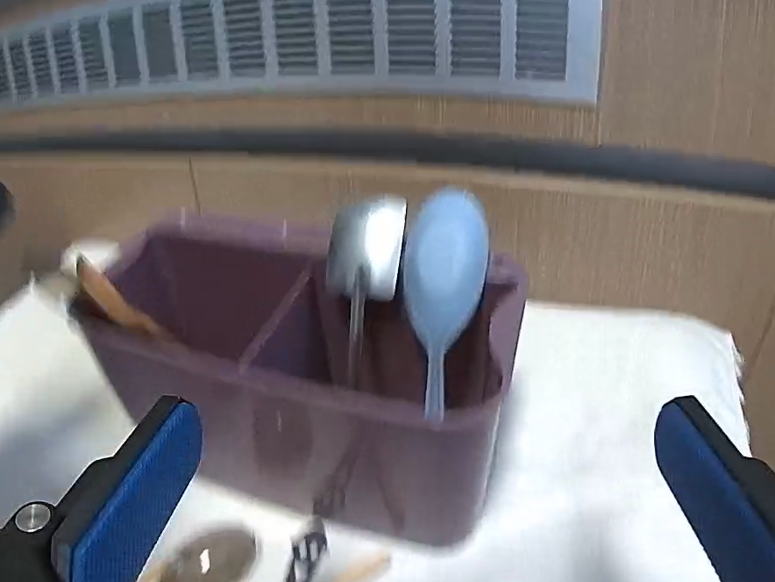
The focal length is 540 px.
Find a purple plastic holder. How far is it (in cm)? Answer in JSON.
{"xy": [291, 401], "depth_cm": 17.3}
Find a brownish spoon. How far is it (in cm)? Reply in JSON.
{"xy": [208, 564], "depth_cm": 19.5}
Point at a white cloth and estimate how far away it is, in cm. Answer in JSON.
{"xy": [607, 568], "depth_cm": 19.4}
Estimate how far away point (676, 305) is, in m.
0.344
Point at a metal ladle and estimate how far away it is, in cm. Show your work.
Position in the image: (367, 246)
Endpoints: (327, 286), (394, 294)
Apparent span = sqrt((394 - 327)**2 + (294 - 286)**2) = 67 px
True span ~ 3.0 cm
Depth = focal length * true span / apparent span = 540 * 3.0 / 67 = 24.2 cm
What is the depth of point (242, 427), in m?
0.194
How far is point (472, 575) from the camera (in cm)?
20.2
